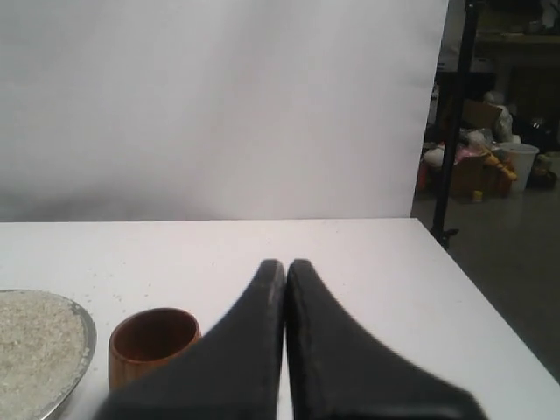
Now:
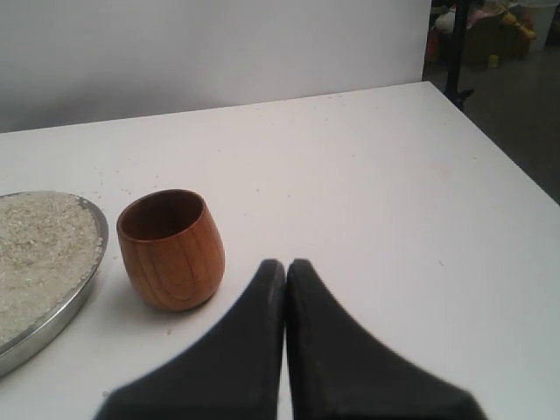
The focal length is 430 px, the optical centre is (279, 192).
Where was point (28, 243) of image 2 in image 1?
[11, 344]
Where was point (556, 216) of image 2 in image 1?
[537, 372]
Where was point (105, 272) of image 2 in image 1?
[83, 385]
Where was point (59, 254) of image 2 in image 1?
[42, 360]
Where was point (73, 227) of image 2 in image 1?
[61, 333]
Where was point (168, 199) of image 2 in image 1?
[162, 319]
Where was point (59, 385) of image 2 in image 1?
out of view
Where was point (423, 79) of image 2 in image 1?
[411, 215]
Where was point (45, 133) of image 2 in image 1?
[47, 227]
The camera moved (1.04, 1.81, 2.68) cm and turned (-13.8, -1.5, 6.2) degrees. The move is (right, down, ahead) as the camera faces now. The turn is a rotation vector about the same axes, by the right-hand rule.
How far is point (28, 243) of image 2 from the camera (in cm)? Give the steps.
In image 1: (11, 344)
Lens distortion: small
Without the rotation = (11, 344) rotated by (13.8, 1.5, -6.2) degrees = (53, 258)
Parallax in x = 53 - 28 = 25 px
Pixels from centre = 53 - 279 = -226 px
Depth = (focal length · move right - pixels from centre · move ahead) / parallax = (430 · 1.04 - (-226) · 2.68) / 25 = (447.2 - (-605.68)) / 25 = 1052.88 / 25 = 42.1 cm
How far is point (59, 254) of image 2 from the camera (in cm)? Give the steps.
In image 1: (42, 360)
Lens distortion: small
Without the rotation = (42, 360) rotated by (13.8, 1.5, -6.2) degrees = (84, 269)
Parallax in x = 84 - 59 = 25 px
Pixels from centre = 84 - 279 = -195 px
Depth = (focal length · move right - pixels from centre · move ahead) / parallax = (430 · 1.04 - (-195) · 2.68) / 25 = (447.2 - (-522.6)) / 25 = 969.8 / 25 = 38.8 cm
